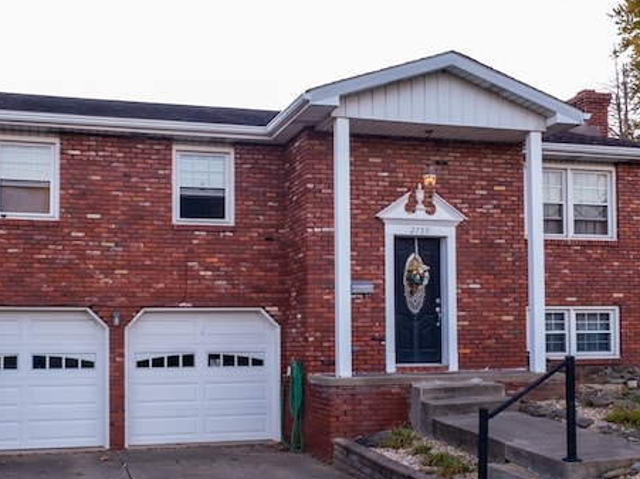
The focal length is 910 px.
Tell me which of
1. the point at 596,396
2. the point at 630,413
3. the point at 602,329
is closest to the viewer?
the point at 630,413

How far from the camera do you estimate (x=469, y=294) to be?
1332 centimetres

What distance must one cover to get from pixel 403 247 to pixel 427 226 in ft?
1.52

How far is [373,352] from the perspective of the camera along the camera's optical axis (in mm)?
12688

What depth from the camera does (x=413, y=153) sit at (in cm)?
1322

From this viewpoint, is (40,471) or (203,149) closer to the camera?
(40,471)

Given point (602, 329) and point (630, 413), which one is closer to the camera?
point (630, 413)

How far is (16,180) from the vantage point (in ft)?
42.3

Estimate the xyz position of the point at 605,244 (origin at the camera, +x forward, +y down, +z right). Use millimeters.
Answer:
(15270, 84, 4777)

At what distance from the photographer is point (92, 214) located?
42.8 ft

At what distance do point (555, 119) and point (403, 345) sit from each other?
152 inches

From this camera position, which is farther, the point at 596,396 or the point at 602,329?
the point at 602,329

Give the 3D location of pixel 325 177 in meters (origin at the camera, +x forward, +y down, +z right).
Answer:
(12.66, -0.86, 0.08)

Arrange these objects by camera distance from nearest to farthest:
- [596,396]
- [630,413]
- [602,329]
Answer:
[630,413] → [596,396] → [602,329]

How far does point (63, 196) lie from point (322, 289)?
156 inches

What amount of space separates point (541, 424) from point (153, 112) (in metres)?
7.49

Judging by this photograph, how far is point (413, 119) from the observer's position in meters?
12.4

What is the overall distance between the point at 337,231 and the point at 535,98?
3.42 meters

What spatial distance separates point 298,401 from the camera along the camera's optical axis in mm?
12774

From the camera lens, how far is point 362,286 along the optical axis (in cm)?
1261

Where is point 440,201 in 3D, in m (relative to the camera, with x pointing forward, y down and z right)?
(13.26, -0.55, 1.76)

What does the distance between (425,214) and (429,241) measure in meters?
0.47

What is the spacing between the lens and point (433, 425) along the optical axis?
11070mm
